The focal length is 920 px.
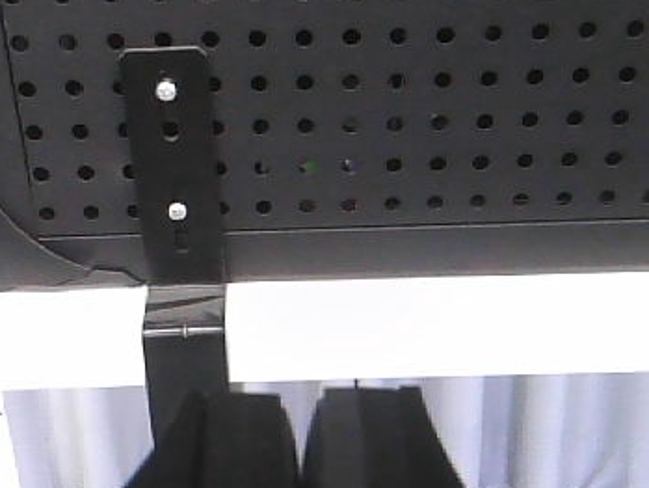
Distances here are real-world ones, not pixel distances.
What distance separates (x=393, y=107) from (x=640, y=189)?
0.328 ft

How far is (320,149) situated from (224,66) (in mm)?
48

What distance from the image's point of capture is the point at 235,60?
1.049ft

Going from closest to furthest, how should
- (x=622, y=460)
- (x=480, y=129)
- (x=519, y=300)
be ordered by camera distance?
1. (x=480, y=129)
2. (x=519, y=300)
3. (x=622, y=460)

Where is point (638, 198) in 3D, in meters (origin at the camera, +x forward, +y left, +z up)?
(0.353, -0.119, 0.017)

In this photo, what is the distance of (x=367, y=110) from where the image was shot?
33.3 centimetres

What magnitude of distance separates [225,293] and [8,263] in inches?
3.31

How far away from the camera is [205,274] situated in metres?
0.357

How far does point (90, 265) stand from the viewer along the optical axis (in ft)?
1.164

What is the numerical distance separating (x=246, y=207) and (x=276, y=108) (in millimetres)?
42

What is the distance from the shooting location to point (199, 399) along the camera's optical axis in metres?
0.110

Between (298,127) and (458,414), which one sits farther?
(458,414)

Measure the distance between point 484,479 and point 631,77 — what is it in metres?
1.089

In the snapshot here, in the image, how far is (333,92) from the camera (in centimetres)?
32.9

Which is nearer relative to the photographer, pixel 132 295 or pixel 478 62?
pixel 478 62

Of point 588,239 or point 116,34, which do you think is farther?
point 588,239

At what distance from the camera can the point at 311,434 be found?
10.5 centimetres

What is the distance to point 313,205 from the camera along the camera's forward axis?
1.161 ft

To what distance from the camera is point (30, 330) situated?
347 millimetres

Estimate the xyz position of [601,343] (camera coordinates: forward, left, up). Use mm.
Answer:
(356, -105, -38)

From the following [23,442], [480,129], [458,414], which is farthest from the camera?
[458,414]

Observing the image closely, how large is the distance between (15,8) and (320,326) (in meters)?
0.157

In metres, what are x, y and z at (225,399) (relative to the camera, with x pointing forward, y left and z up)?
(0.110, 0.012, -0.019)
